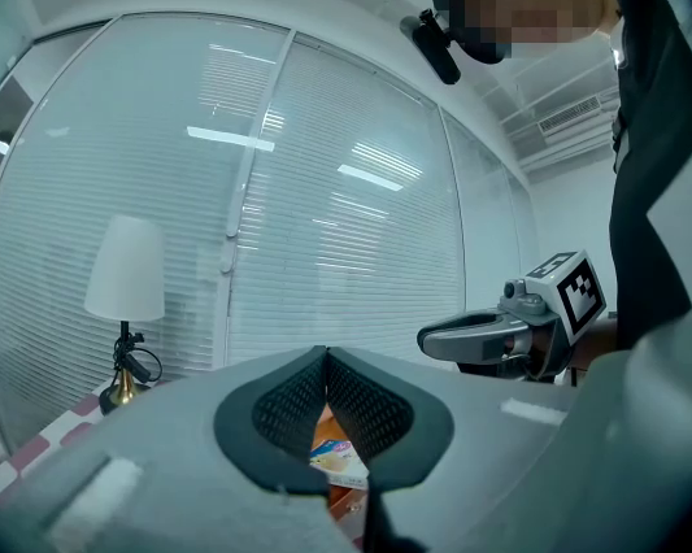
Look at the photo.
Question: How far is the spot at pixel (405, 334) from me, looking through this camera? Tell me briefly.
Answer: Roughly 76.2 cm from the viewpoint.

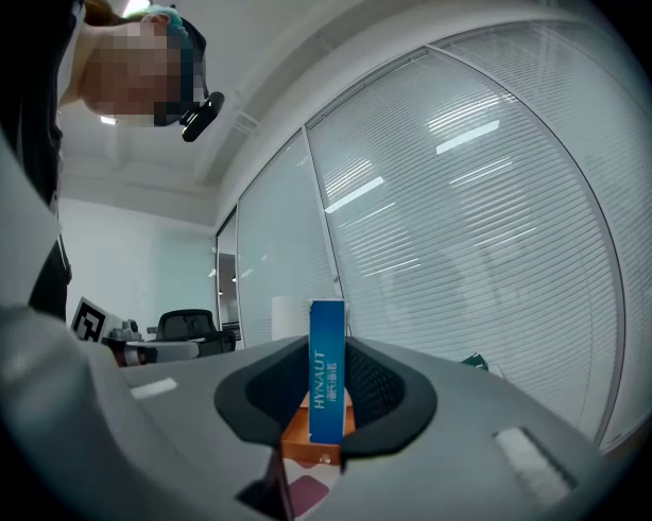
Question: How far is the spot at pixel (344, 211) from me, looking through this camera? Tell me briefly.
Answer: Roughly 71.3 cm from the viewpoint.

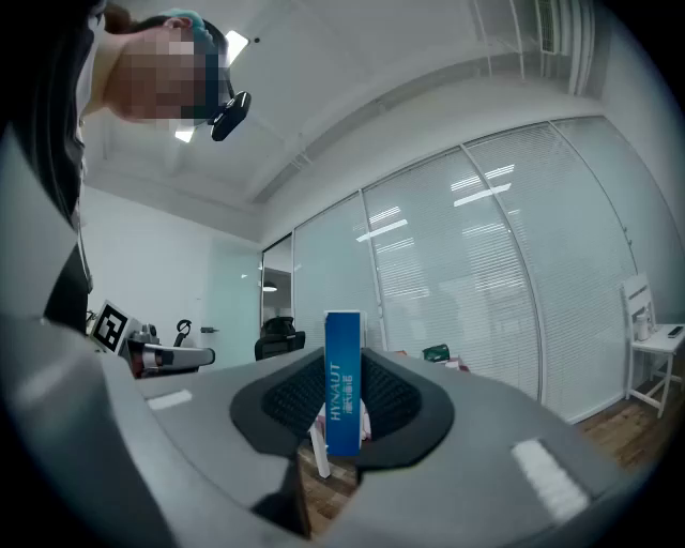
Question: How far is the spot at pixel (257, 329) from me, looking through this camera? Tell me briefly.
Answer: Roughly 230.1 cm from the viewpoint.

